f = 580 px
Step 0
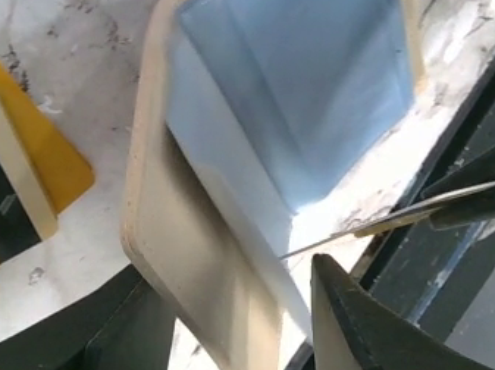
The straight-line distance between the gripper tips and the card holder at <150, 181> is 4 centimetres.
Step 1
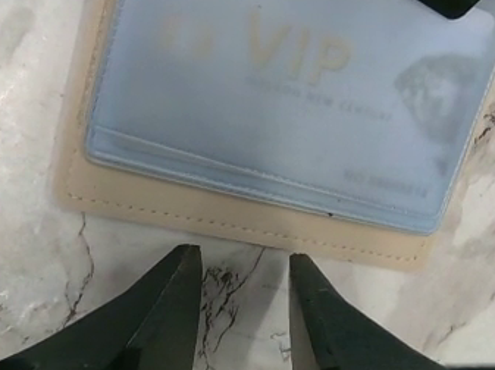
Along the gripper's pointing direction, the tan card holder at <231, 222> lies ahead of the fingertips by 1 centimetre.
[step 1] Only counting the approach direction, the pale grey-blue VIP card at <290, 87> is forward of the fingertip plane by 3 centimetres.
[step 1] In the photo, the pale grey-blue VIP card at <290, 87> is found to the right of the gripper.
